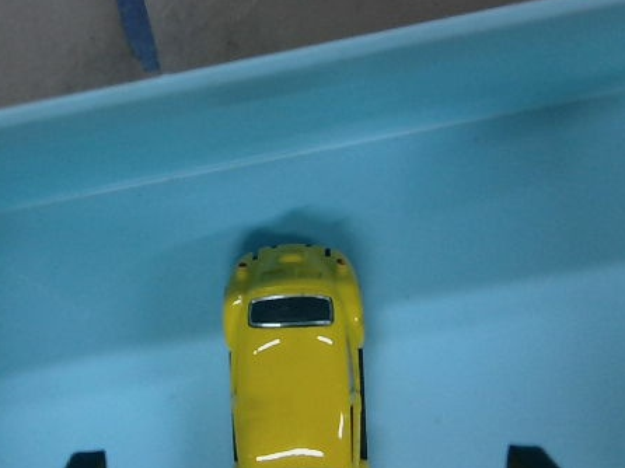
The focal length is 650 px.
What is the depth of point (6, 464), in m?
0.239
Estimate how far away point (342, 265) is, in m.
0.210
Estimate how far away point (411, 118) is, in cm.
21.1
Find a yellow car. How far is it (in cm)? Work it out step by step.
Location: (294, 321)
Edges: (233, 405), (363, 400)
Span in pixels = √((363 - 233)² + (405 - 400)²) = 130 px
True span ≈ 4.1 cm
Distance from the camera = focal length · true span / span in pixels = 650 · 4.1 / 130 = 20.5 cm
